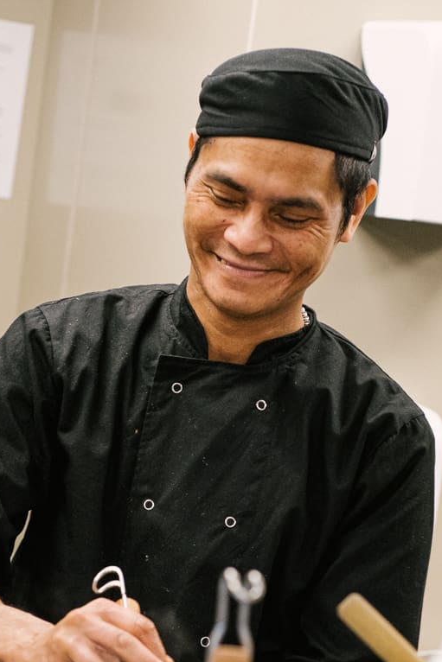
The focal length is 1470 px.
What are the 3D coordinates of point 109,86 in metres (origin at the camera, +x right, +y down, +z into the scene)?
(-0.22, -0.49, 2.95)

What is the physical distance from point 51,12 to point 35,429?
6.07 feet

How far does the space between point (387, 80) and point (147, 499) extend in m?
0.90

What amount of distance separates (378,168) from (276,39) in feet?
0.85

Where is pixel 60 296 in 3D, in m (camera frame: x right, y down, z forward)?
(-0.34, -0.07, 3.13)

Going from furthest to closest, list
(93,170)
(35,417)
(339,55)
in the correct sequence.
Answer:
(93,170) → (339,55) → (35,417)

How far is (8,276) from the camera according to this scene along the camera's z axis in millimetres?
3447

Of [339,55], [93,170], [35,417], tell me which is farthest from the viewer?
[93,170]

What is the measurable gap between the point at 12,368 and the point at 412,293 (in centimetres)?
96

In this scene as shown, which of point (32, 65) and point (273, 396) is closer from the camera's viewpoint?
point (273, 396)

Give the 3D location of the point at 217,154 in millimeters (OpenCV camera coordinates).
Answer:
(-4, -204, 1710)

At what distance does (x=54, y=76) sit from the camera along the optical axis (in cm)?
336

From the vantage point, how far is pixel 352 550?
1779mm

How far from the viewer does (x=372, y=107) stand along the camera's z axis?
178cm

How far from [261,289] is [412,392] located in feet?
3.02

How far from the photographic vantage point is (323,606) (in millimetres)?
1757

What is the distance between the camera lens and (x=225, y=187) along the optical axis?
1.71m

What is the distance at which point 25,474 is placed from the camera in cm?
176

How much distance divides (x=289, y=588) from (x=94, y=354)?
38 cm

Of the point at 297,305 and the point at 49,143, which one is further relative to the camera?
the point at 49,143

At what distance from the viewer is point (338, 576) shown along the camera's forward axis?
1.77 m

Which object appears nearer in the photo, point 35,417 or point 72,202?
point 35,417

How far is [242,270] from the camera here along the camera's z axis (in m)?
1.73
